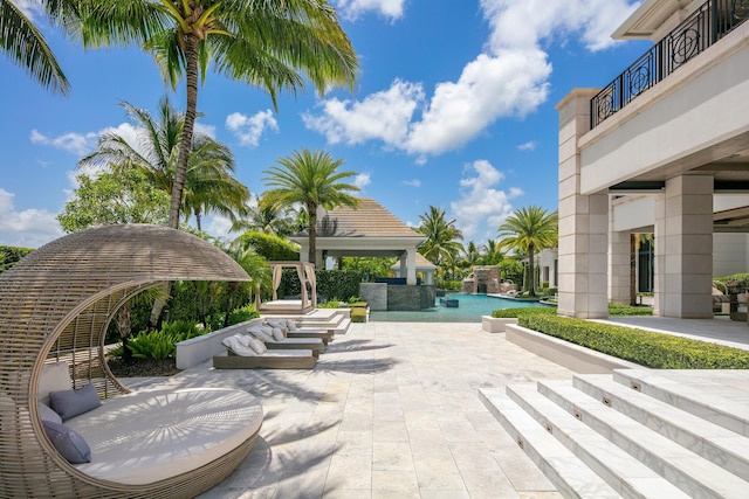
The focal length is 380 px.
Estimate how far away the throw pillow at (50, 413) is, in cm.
379.7
